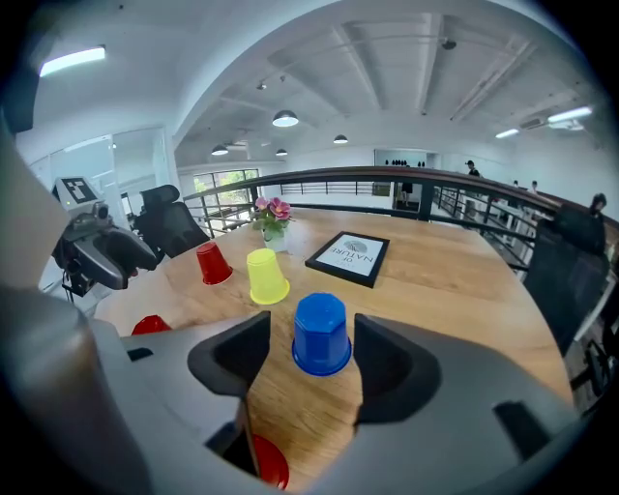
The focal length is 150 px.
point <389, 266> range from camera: 30.2 cm
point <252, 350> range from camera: 6.8 cm
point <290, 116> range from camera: 222.6 cm
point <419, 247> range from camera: 36.1 cm
